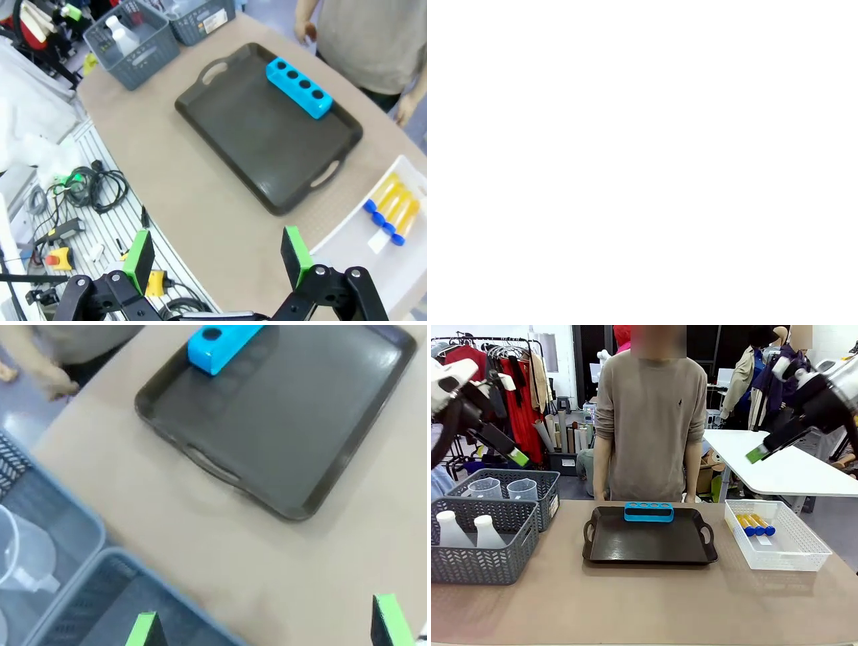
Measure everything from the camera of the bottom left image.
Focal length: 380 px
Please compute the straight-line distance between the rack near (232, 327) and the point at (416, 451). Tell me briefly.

The distance of the rack near (232, 327) from the point at (416, 451) is about 32.3 cm.

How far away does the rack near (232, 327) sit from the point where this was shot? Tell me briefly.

The rack near (232, 327) has a depth from the camera of 50.5 cm.

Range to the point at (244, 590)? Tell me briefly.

The point at (244, 590) is at a depth of 45.7 cm.

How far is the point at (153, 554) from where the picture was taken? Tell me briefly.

Measured from the camera, the point at (153, 554) is 47.3 cm away.

